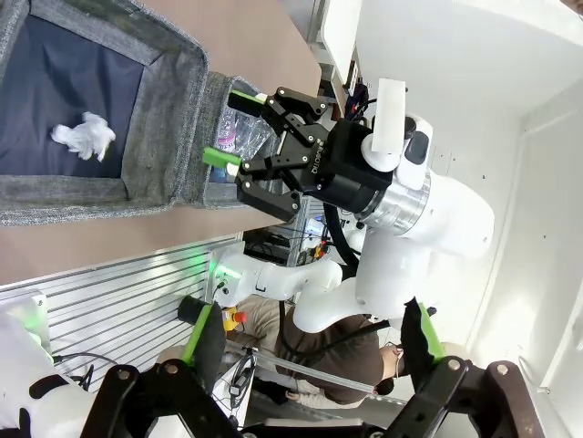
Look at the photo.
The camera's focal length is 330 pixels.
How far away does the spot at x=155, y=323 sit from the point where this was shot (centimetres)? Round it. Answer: The camera is 80 cm from the spot at x=155, y=323.
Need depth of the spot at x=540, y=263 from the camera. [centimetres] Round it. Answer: About 225 cm from the camera.
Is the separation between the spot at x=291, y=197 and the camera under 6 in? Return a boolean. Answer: False
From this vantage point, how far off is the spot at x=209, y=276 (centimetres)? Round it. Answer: Close to 103 cm.
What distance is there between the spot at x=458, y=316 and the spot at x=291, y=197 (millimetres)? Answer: 3894 mm
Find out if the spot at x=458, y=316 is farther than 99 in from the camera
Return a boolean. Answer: True
